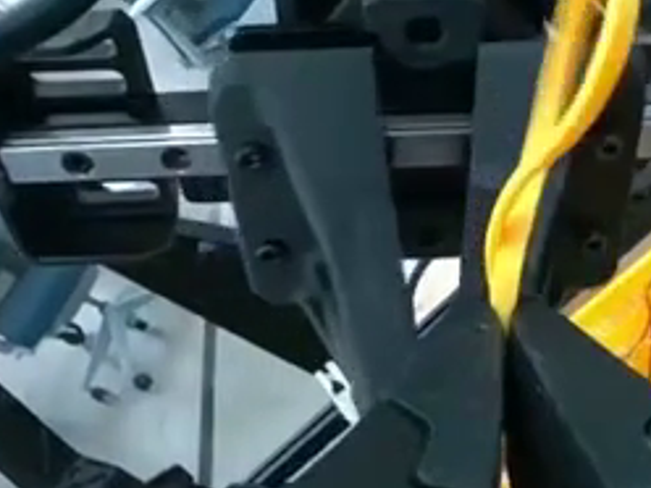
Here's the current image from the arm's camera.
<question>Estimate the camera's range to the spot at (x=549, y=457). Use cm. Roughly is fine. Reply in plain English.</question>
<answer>From where the picture was taken, the spot at (x=549, y=457) is about 8 cm away.</answer>
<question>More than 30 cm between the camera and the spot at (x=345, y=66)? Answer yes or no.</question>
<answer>No.</answer>
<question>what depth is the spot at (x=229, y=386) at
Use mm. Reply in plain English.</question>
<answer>The range from the camera to the spot at (x=229, y=386) is 2920 mm.</answer>
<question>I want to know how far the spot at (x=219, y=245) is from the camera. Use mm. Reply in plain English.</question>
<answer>The depth of the spot at (x=219, y=245) is 559 mm.</answer>
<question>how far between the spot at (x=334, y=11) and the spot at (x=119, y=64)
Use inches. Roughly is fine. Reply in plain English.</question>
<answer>The Euclidean distance from the spot at (x=334, y=11) to the spot at (x=119, y=64) measures 2 in.</answer>
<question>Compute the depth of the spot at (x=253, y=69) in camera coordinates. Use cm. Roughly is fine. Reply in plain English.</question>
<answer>The estimated depth of the spot at (x=253, y=69) from the camera is 15 cm.</answer>
